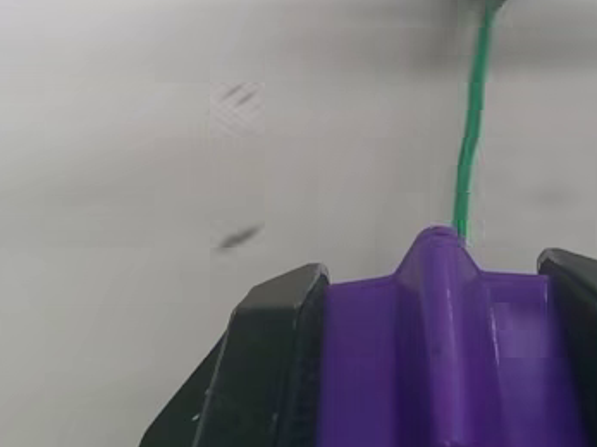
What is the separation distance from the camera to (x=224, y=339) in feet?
0.27

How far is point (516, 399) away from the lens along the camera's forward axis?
0.07m

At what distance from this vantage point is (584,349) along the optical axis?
0.07 m

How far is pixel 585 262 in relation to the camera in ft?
0.27

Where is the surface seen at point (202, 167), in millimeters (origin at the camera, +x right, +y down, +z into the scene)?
(-20, -12, 148)

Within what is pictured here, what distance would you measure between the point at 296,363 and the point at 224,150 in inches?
3.41

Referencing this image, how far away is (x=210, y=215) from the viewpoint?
0.14 meters

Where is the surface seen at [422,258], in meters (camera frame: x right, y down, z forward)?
(0.015, 0.004, 0.081)

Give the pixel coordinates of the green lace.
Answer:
(470,152)

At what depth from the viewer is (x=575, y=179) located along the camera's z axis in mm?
130

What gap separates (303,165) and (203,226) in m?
0.02

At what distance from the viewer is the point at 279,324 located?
0.245ft

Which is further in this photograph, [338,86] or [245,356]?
[338,86]

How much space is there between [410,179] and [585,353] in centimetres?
6.9

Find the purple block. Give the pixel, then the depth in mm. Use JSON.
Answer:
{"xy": [449, 384], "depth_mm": 68}

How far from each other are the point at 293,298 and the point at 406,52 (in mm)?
100

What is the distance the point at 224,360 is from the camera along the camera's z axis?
71mm
